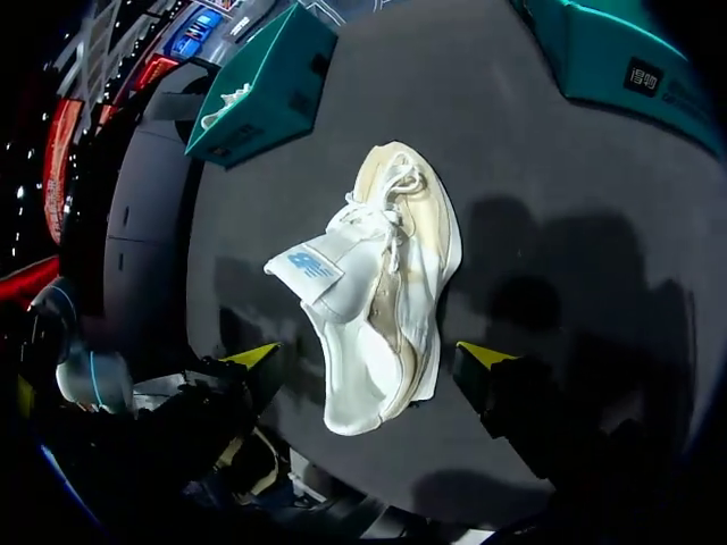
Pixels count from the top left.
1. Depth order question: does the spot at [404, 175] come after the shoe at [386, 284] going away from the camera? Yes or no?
Yes.
